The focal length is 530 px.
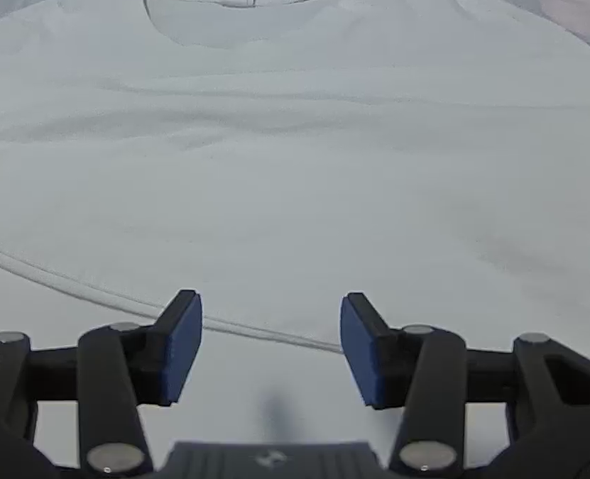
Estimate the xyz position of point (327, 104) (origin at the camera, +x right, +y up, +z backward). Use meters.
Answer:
(0.019, 0.077, -0.299)

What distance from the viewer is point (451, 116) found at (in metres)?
0.287

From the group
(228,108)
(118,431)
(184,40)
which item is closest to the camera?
(118,431)

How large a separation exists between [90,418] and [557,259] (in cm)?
22.9

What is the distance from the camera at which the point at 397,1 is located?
328mm

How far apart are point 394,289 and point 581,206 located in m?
0.107

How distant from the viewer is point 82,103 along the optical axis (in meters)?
0.323

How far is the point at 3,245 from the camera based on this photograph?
0.928 ft

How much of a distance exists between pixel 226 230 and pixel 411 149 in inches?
4.22

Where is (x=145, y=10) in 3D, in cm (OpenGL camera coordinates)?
(-11.1, 16.9, -35.8)

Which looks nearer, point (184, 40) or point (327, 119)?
point (327, 119)

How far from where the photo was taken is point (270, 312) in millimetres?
244

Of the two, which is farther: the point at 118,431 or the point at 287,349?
the point at 287,349

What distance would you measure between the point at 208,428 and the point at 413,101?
8.17 inches

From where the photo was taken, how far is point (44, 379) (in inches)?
3.41

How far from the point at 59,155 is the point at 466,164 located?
0.241m

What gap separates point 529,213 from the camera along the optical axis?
0.822ft

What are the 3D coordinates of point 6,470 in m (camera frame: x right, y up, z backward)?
(-0.034, -0.028, -0.052)

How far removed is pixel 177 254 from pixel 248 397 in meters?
0.082

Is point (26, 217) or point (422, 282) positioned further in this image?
point (26, 217)

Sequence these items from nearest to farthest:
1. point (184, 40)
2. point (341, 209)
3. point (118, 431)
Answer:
point (118, 431) < point (341, 209) < point (184, 40)

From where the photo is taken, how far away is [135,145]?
0.991 feet

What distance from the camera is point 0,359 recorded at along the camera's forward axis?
8.0cm
